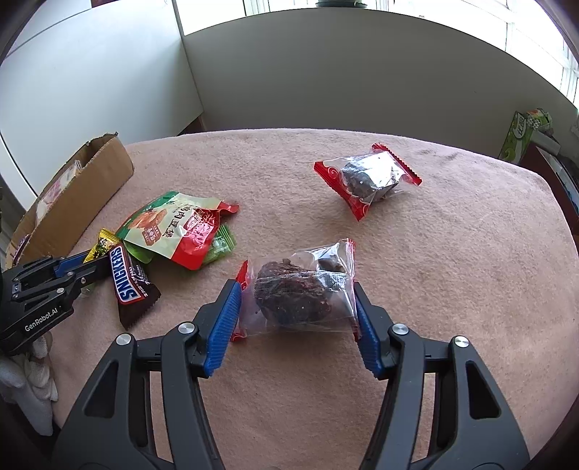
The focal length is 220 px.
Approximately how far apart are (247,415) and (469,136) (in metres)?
0.846

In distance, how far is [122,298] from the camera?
0.119 m

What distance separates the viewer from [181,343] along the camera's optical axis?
0.064 m

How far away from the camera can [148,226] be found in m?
0.152

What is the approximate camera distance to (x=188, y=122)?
64.2 centimetres

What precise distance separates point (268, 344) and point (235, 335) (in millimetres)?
19

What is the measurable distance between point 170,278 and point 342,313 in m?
0.121

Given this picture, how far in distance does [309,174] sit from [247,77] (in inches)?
23.03

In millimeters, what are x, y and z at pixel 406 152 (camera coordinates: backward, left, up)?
(-200, -120, 78)

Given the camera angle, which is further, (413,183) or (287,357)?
(413,183)

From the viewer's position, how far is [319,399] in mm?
87

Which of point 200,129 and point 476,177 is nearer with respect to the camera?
point 476,177

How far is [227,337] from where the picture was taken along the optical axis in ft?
0.283

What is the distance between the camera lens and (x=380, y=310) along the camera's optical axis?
0.288 feet

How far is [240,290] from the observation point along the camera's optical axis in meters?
0.110

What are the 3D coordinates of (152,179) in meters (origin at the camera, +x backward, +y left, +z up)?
(-0.225, 0.164, 0.058)

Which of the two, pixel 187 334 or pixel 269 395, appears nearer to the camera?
pixel 187 334
